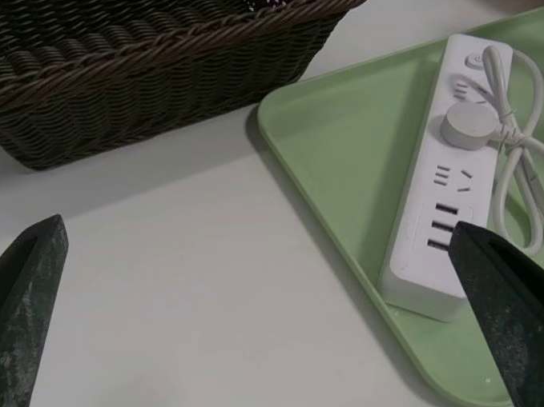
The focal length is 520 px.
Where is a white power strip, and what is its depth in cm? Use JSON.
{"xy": [446, 194], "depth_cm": 31.1}
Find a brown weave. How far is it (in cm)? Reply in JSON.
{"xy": [98, 21], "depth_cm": 44.5}
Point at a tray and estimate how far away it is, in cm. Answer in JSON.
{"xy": [343, 118], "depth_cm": 39.4}
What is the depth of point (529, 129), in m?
0.333
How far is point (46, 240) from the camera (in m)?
0.111
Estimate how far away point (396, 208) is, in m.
0.345
